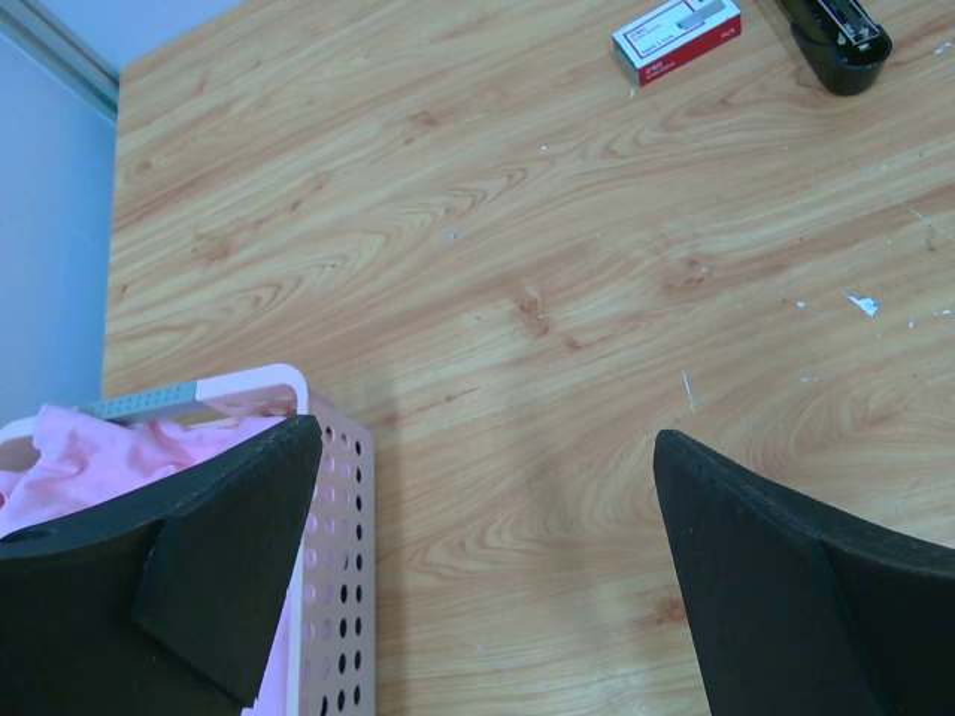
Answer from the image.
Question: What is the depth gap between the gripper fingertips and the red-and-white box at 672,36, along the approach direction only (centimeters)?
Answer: 30.4 centimeters

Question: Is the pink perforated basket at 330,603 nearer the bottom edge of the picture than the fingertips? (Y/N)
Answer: Y

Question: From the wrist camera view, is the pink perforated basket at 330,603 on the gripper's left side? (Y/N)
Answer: Y

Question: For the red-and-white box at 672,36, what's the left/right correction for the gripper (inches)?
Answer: Right: 4.3 inches

